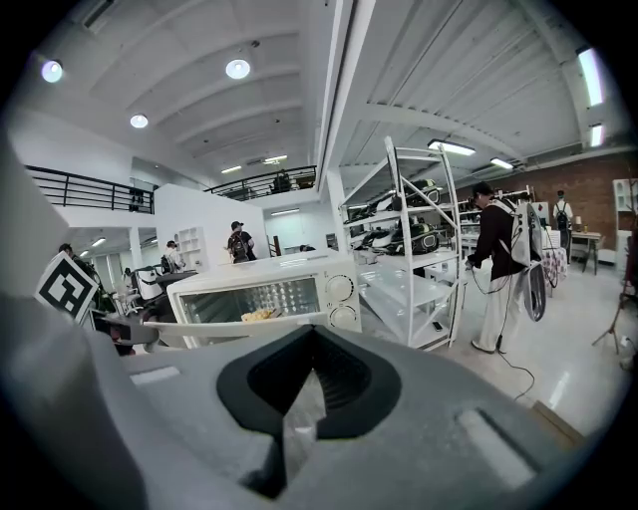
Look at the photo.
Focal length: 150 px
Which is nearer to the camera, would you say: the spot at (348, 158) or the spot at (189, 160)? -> The spot at (348, 158).
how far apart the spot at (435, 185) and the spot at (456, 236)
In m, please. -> 0.47 meters.
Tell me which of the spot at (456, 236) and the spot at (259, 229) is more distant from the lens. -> The spot at (259, 229).
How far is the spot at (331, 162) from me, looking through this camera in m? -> 2.49 meters.
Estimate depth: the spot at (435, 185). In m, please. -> 1.00 meters.
